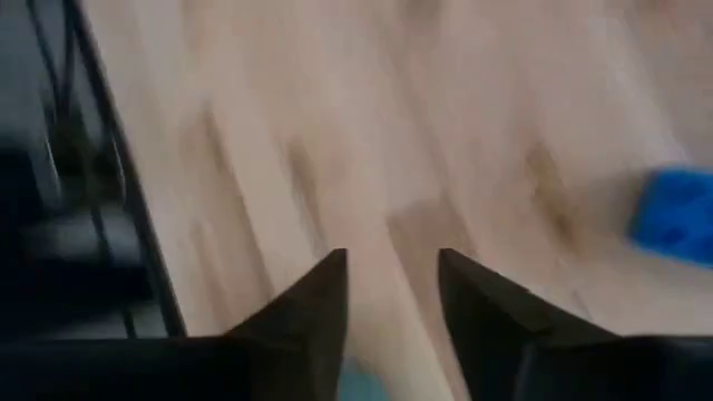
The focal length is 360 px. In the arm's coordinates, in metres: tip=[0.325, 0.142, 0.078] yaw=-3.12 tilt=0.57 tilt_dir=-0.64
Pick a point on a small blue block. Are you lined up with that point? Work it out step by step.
Small blue block: pixel (672, 223)
Spot straight below the gripper: (463, 232)
Error right in the image ≈ 0.085 m
Error up in the image ≈ 0.009 m
Image right, in the arm's axes = (cos(yaw), sin(yaw)) = (cos(-3.12), sin(-3.12)) = (-1.000, -0.022)
Image up, in the arm's axes = (-sin(yaw), cos(yaw)) = (0.022, -1.000)
Move = error right · image right + error up · image up = 0.085 · (-1.000, -0.022) + 0.009 · (0.022, -1.000) = (-0.085, -0.011) m
Goal = tip + move = (0.325, 0.142) + (-0.085, -0.011) = (0.240, 0.131) m
Distance to move = √((-0.085)² + (-0.011)²) = 0.086 m
Lined up (within 0.02 m)? 0.086 ≥ 0.02, so no
